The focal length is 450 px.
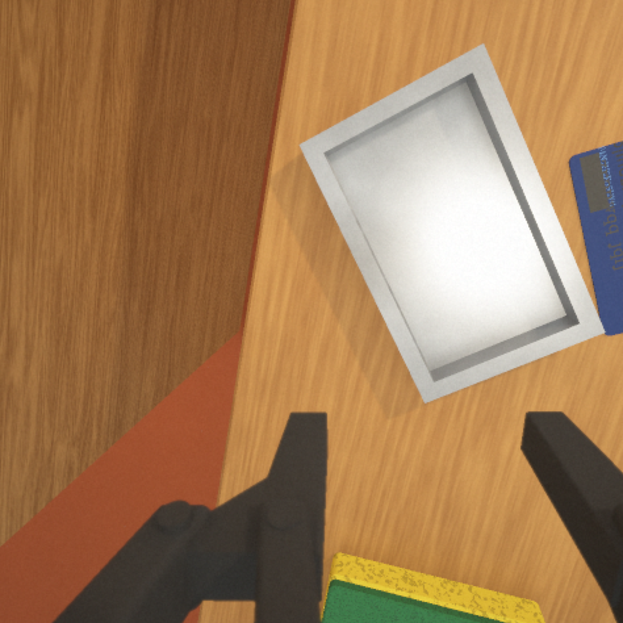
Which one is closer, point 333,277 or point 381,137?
point 381,137

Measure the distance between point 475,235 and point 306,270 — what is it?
3.23 inches

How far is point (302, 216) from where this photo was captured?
0.714 ft

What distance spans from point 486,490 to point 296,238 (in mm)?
165

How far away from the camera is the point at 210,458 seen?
1113mm

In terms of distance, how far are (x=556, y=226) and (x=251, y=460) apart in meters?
0.195

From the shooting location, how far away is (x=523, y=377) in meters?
0.220

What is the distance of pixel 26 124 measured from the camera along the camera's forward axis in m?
0.314

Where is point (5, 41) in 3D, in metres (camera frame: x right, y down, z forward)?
(-0.194, -0.172, 0.283)

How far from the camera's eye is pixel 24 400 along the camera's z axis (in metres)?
0.382

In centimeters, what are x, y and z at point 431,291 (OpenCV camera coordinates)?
(5.8, -1.0, 21.3)

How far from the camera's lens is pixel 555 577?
243 millimetres

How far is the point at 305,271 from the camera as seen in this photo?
0.224 metres

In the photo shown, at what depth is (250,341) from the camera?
238 millimetres

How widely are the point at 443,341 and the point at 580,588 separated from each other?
157 millimetres
